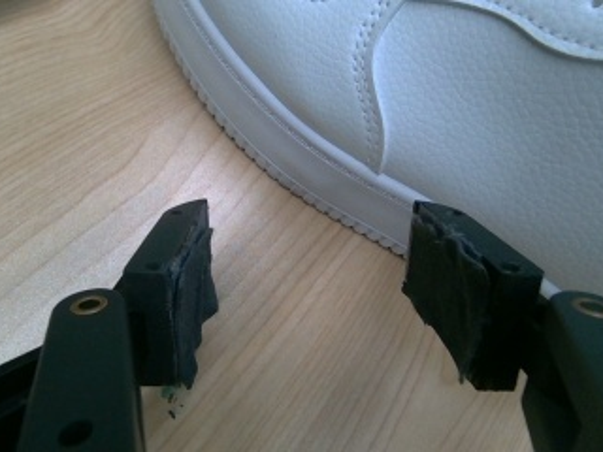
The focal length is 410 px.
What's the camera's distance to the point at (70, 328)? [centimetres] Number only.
6.1

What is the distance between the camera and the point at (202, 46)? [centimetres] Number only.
13.1

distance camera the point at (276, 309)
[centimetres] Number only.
13.0

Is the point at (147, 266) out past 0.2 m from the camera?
no

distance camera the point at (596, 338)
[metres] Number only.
0.064

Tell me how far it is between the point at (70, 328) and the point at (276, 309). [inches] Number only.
3.0

